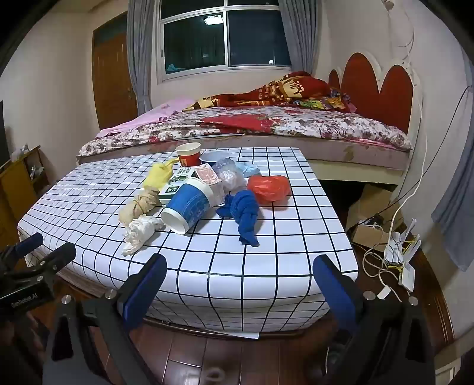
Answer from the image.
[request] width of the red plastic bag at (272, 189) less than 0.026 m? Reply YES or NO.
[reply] NO
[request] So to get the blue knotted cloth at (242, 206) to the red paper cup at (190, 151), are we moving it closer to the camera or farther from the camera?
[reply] farther
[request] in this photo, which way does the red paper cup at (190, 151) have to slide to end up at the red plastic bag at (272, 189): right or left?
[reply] right
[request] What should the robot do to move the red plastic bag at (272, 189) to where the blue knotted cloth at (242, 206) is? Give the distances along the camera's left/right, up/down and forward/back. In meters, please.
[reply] left by 0.052 m / down by 0.030 m / back by 0.023 m
